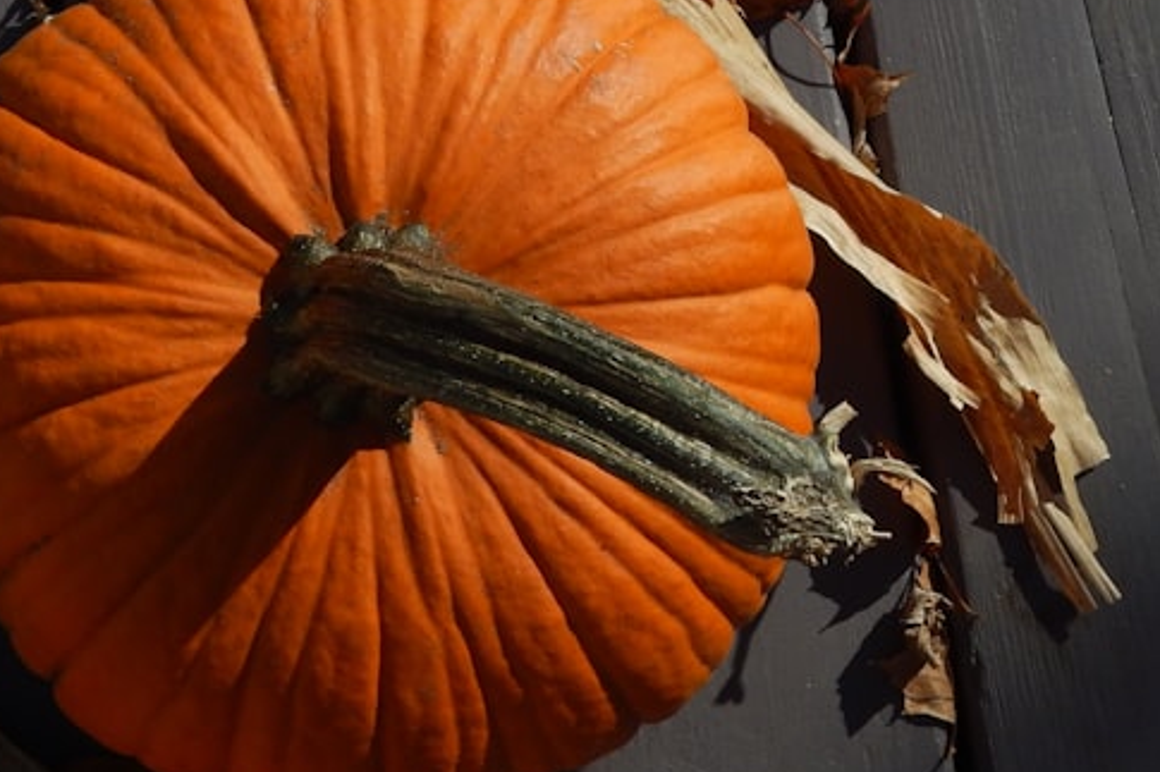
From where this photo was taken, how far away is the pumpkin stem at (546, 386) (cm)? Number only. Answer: 61.1
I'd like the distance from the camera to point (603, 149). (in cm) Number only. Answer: 69.6
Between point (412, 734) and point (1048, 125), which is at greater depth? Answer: point (1048, 125)
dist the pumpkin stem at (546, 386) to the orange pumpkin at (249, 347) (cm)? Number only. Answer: 10.5
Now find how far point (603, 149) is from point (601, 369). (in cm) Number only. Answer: 10.9
